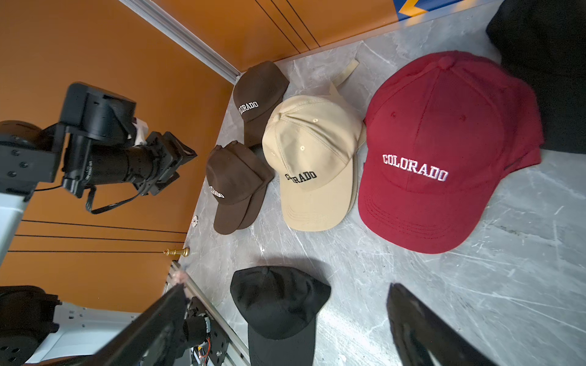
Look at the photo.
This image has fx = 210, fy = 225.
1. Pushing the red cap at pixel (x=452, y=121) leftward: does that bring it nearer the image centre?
Yes.
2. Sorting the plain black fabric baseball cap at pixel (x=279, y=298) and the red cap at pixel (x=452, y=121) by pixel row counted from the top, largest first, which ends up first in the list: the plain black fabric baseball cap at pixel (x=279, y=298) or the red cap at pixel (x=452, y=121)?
The plain black fabric baseball cap.
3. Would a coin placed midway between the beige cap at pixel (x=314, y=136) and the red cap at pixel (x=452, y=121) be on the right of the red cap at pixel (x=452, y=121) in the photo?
No.
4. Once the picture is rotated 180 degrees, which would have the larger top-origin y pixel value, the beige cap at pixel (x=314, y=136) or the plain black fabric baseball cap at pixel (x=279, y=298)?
The beige cap.
